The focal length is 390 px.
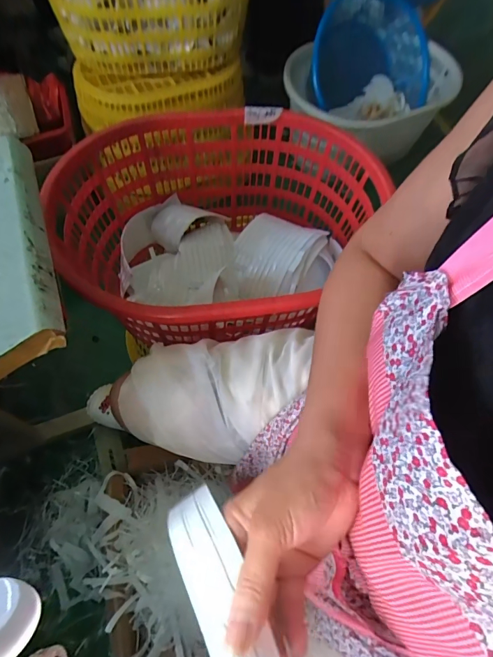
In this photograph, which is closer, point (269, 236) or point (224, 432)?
point (224, 432)

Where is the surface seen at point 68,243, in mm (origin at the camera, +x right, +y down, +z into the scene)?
(-339, -161, 742)

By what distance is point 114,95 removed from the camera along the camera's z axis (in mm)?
1102

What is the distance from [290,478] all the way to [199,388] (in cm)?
27.9

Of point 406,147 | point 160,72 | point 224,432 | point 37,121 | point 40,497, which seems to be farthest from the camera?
point 406,147

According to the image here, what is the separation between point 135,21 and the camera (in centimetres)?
100.5

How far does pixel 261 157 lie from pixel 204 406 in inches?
24.85

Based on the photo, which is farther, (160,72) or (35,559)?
(160,72)

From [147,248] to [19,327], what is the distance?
622 millimetres

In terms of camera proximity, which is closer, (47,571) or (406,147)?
(47,571)

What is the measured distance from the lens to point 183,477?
855mm

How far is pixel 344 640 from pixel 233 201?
0.877 meters

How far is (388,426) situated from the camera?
8.27 inches

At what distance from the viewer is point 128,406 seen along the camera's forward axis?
1.796ft

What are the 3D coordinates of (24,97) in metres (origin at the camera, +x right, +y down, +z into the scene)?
(-0.718, -0.750, 1.265)

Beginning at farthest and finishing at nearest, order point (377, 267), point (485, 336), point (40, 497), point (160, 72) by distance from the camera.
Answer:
point (160, 72) → point (40, 497) → point (377, 267) → point (485, 336)

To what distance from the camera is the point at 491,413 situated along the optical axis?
18.4cm

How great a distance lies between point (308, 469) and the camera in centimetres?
25.8

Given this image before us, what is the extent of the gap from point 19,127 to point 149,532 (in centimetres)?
128.8

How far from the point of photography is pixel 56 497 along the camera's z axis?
984 millimetres

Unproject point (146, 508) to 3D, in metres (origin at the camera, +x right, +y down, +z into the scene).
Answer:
(-0.217, 0.390, 0.847)

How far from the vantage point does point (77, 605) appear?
0.896 meters

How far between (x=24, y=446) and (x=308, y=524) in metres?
0.942
